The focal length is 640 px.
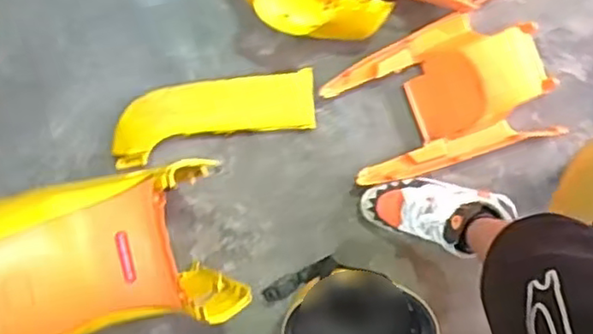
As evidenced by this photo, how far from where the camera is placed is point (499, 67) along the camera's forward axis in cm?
110.8

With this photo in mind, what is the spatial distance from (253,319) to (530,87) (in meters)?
0.653

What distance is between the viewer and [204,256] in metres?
1.239

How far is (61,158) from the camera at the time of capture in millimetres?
1191

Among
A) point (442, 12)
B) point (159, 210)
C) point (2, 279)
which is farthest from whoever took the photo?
point (442, 12)

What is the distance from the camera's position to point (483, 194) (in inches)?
43.27

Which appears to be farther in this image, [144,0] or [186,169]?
[144,0]

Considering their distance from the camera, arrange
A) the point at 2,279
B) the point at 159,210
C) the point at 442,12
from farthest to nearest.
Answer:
the point at 442,12
the point at 159,210
the point at 2,279

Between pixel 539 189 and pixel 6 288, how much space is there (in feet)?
3.004

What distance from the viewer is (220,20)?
1179 millimetres

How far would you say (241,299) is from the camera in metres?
1.070

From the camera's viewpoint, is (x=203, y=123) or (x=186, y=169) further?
(x=203, y=123)

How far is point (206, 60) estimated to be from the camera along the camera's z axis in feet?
3.917

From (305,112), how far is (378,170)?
16.9cm

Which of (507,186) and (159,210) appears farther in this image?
(507,186)

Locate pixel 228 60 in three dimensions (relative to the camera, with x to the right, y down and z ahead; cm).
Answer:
(-12.7, -20.0, 119.6)

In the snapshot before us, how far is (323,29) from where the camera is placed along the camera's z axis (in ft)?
3.537

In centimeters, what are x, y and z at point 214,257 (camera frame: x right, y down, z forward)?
(-16.1, 17.7, 124.6)

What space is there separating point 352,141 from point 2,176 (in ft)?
2.195

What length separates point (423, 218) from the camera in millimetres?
1109

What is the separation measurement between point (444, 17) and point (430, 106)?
155mm

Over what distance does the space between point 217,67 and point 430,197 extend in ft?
1.490

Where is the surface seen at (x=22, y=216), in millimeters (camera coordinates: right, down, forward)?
(-428, 77, 979)
